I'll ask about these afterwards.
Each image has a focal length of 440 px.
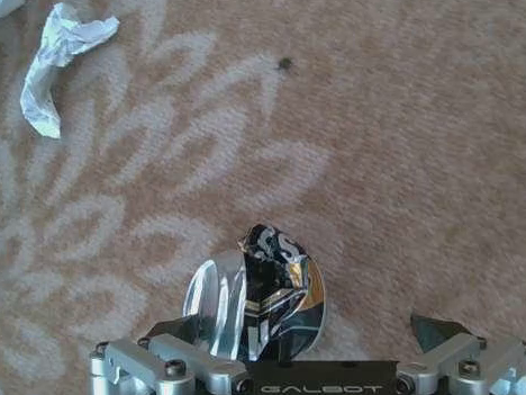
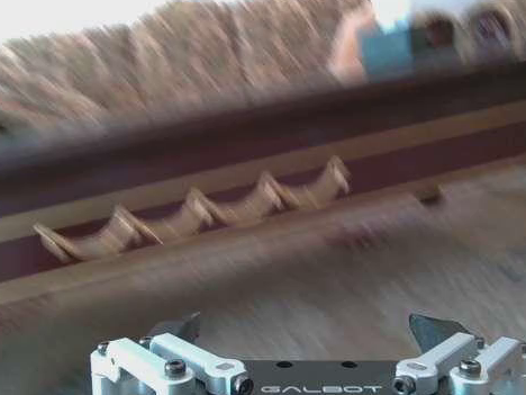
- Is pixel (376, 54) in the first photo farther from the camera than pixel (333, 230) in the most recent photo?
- No
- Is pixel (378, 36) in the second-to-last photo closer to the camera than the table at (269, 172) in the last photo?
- Yes
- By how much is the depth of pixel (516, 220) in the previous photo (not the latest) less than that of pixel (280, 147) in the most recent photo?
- 17.8 in
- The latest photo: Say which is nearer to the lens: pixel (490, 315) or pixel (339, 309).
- Pixel (490, 315)
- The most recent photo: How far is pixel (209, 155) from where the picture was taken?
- 25.2 in
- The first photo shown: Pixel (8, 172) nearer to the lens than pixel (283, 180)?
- No
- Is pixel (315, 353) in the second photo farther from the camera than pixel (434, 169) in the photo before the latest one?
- Yes
